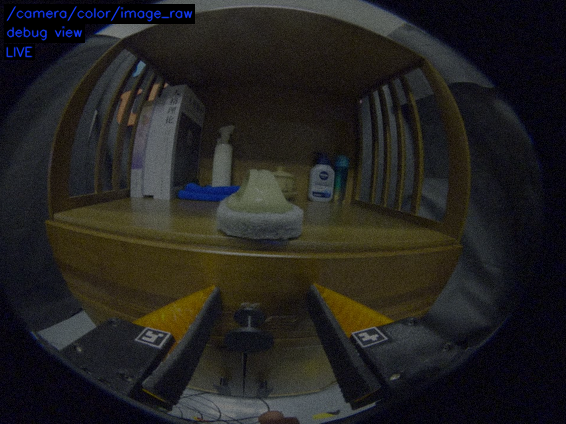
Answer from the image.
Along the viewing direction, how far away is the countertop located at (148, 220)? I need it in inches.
5.9 inches

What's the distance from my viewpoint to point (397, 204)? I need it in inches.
12.7 inches

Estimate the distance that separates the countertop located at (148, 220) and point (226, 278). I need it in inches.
4.0 inches

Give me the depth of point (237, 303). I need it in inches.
5.3 inches

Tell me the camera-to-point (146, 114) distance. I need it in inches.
10.2 inches

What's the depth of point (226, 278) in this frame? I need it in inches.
5.1 inches

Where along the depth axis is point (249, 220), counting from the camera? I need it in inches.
5.2 inches

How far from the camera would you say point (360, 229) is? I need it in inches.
7.7 inches

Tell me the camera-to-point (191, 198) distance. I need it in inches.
12.3 inches

